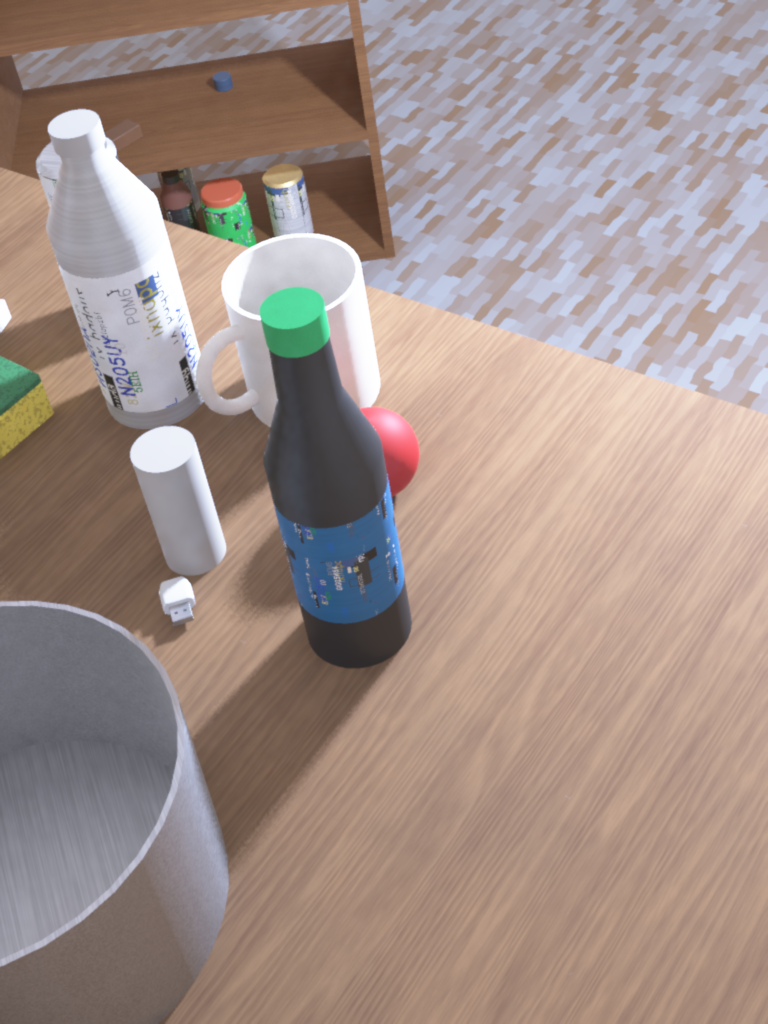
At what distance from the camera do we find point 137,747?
0.792m

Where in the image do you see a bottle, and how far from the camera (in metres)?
(331,493), 0.720 metres

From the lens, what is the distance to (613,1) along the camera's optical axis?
293.4 cm

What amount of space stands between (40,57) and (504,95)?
0.998m

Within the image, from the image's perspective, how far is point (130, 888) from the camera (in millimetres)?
620

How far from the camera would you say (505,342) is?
0.994m

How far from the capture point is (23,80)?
300.5 cm

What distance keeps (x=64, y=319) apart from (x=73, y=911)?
19.01 inches

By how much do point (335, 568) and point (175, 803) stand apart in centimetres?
16.6

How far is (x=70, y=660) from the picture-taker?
75.2 centimetres

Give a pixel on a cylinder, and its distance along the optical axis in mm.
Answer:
(178, 499), 837 mm

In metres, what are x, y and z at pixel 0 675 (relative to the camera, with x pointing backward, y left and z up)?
(-0.764, 0.198, -0.084)

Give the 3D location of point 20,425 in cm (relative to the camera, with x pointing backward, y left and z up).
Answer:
(-97.6, 23.9, 5.7)

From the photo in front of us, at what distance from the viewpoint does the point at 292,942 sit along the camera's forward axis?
712 millimetres

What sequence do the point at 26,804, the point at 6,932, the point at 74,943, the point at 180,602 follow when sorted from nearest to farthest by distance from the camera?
the point at 74,943
the point at 6,932
the point at 26,804
the point at 180,602

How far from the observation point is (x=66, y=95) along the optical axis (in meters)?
2.459

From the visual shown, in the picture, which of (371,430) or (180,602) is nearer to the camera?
(371,430)

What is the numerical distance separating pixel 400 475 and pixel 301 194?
5.333ft

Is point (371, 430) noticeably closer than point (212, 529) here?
Yes
